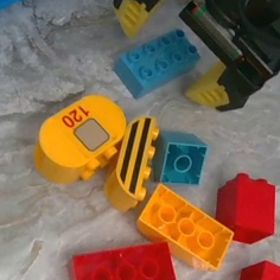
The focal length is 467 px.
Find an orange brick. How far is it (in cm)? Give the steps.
Position in the image: (184, 225)
Opposite edges: (145, 203), (223, 256)
Size in the image = √((223 − 145)² + (256 − 203)²) = 94 px
Physical size ≈ 6.5 cm
Distance = focal length × physical size ÷ size in the image = 467 × 6.5 ÷ 94 = 32.3 cm
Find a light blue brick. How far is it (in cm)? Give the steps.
Position in the image: (157, 62)
Opposite edges: (145, 41), (168, 82)
Size in the image = √((168 − 145)² + (82 − 41)²) = 47 px
Physical size ≈ 3.5 cm
Distance = focal length × physical size ÷ size in the image = 467 × 3.5 ÷ 47 = 34.8 cm
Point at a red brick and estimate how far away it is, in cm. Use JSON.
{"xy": [125, 273], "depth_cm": 29.3}
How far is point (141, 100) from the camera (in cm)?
36.6
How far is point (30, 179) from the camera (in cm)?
31.3
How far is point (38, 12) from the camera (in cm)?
36.0
